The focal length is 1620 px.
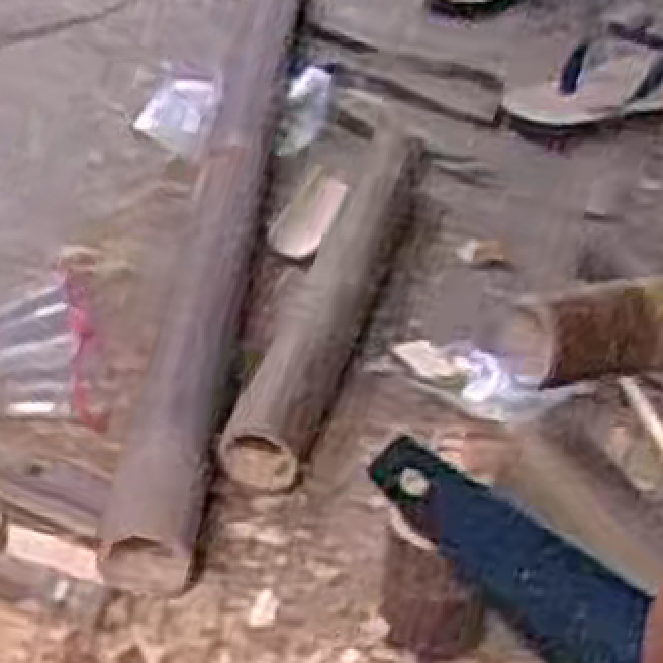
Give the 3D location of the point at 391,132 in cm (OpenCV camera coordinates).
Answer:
(5.7, -19.2, 157.7)

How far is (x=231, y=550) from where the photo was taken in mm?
1095

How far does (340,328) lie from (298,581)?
296 millimetres

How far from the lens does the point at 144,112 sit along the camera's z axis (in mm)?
1577

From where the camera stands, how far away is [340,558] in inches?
43.36

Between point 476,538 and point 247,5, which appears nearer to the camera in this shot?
point 476,538

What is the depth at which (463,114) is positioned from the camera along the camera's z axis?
163.2 centimetres

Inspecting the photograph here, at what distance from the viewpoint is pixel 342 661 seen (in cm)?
101.2

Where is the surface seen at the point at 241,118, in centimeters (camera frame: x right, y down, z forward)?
(-8.9, -20.9, 159.6)

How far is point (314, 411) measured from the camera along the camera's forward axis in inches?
47.31

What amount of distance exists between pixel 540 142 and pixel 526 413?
473 millimetres

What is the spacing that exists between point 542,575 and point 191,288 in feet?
1.542

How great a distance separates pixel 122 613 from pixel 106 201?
0.637 meters

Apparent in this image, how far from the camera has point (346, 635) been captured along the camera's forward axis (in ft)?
3.387

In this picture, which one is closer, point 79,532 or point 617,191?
point 79,532

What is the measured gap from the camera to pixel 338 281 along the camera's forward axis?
136.7cm

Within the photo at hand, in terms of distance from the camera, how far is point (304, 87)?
1630mm

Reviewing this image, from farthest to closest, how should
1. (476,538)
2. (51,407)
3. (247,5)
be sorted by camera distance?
(247,5)
(51,407)
(476,538)

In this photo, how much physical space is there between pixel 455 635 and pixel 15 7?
1002 millimetres

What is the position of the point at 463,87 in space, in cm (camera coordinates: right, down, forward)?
(13.6, -25.1, 169.0)

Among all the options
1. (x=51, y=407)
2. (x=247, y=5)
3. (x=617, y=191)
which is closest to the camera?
(x=51, y=407)

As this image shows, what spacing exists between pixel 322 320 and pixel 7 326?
0.256m

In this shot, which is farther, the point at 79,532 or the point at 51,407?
the point at 51,407
